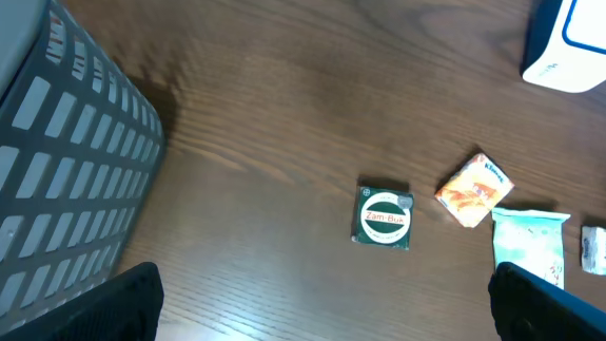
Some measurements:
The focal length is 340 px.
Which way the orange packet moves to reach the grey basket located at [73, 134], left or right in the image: left.
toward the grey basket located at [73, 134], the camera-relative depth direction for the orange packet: closer
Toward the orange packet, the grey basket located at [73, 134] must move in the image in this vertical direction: down.
